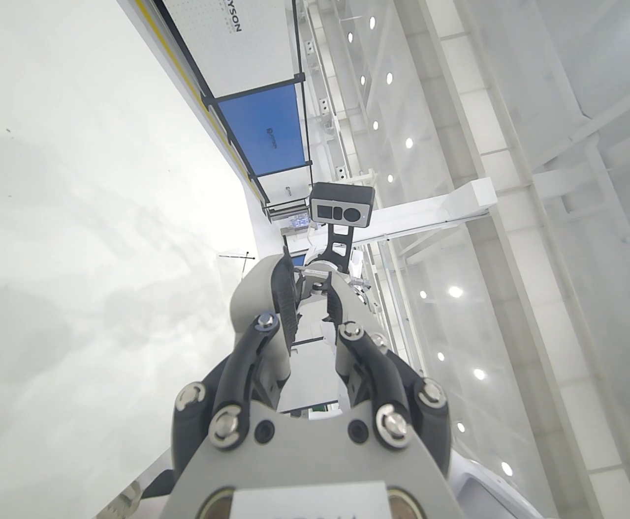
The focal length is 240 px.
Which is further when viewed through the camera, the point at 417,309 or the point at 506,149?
the point at 417,309

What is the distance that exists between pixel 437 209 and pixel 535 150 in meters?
1.292

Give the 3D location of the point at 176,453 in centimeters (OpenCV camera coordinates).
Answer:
(-3.8, 5.1, 6.2)

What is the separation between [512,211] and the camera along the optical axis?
10.115 ft

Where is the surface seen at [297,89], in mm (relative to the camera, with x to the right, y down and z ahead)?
(-143, -1813, 2169)

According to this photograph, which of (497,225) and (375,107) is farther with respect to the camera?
(375,107)

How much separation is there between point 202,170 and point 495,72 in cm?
446.3

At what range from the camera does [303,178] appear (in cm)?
360.1

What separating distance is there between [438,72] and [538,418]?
5.253 metres

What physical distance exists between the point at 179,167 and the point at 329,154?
5505 millimetres

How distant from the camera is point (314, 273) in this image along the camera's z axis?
0.246 m

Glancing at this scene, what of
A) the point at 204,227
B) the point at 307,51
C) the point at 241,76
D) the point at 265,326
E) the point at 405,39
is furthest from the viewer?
the point at 307,51

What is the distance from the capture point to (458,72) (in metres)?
3.079

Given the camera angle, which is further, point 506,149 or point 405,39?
point 405,39

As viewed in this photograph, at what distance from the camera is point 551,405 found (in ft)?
8.657

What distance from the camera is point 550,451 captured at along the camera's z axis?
2.655 m

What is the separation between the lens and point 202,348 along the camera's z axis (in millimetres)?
328

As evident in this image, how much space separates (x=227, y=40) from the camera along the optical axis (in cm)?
165.4

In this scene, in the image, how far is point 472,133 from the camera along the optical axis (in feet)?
10.246

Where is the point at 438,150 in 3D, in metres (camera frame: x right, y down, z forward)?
(2.163, -2.106, 3.764)

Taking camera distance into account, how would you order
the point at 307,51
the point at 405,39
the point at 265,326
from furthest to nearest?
the point at 307,51 > the point at 405,39 > the point at 265,326

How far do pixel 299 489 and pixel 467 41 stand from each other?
4986 mm

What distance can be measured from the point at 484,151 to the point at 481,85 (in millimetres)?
950
